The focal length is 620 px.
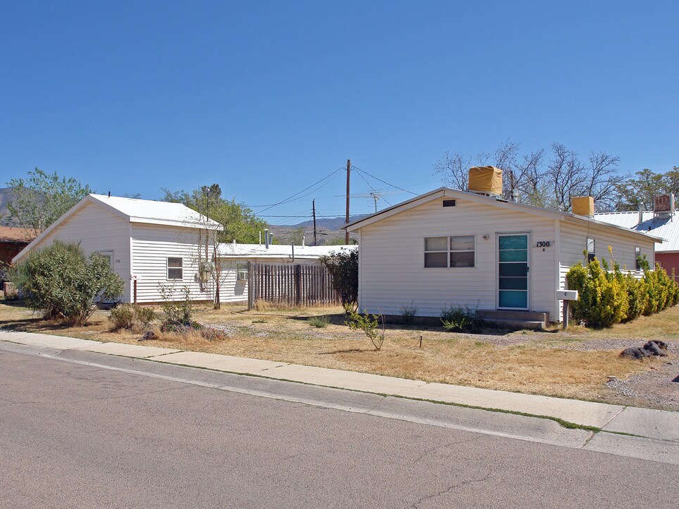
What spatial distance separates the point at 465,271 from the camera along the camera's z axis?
17056 mm

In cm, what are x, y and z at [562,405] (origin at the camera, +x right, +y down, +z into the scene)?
(282, 191, 788)

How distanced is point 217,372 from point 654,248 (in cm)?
2318

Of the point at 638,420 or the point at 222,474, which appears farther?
the point at 638,420

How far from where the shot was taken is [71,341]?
1461 centimetres

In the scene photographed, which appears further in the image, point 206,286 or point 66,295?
point 206,286

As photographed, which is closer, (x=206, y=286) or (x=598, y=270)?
(x=598, y=270)

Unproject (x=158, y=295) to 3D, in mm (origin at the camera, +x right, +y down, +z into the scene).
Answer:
(-7368, 1682, 24778)

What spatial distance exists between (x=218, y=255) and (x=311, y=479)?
20.7 meters

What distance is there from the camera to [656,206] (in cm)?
3378

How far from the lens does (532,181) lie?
4216cm

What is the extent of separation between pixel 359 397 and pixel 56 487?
4349mm

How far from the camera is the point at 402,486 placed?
5.16 meters

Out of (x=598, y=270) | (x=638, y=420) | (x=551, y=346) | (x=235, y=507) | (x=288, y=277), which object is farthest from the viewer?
(x=288, y=277)

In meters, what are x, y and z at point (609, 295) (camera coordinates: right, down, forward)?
(7.09, 1.07, 16.42)

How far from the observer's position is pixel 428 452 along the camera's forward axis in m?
6.15

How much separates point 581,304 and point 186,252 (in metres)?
16.0

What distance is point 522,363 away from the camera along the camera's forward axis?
35.5 feet

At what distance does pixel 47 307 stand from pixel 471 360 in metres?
12.4

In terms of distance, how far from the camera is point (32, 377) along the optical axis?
9.97 m

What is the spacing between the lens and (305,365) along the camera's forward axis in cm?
1095

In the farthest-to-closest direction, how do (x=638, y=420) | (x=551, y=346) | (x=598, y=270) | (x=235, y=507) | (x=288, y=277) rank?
(x=288, y=277) → (x=598, y=270) → (x=551, y=346) → (x=638, y=420) → (x=235, y=507)

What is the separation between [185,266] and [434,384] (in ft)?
60.7
